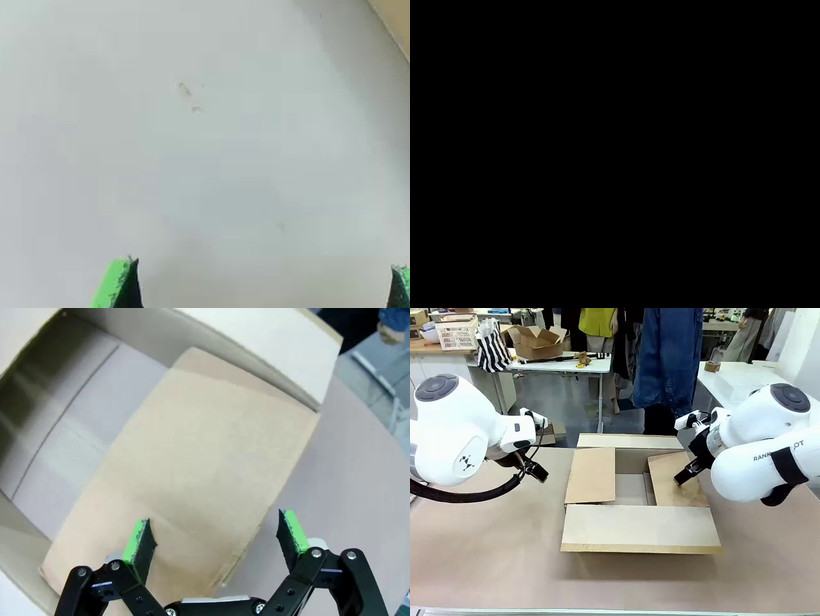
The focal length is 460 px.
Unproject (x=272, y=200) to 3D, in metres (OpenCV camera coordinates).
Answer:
(0.035, 0.024, 0.237)

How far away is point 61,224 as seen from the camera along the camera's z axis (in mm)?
263

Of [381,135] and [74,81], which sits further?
[74,81]

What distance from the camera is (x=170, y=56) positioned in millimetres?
260

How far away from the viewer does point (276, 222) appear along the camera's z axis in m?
0.236

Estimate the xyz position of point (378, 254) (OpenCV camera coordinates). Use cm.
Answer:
(8.9, 5.1, 22.2)

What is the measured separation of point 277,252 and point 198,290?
0.048 metres

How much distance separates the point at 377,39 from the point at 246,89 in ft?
0.254

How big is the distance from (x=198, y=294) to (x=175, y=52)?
135 millimetres

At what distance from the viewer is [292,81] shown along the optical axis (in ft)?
0.794

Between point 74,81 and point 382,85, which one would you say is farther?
point 74,81

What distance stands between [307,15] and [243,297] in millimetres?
157

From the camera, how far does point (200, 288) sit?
9.48 inches

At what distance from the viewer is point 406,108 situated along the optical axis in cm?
22.7

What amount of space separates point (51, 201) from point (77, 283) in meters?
0.051

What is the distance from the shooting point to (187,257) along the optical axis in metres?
0.244

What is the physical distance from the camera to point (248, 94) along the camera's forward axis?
9.71 inches

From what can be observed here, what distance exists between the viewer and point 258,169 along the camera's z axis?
24.1cm

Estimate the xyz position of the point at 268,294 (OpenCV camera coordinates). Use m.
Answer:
(0.032, 0.074, 0.232)

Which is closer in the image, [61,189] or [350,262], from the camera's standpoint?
[350,262]

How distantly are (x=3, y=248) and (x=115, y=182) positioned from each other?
0.295 ft
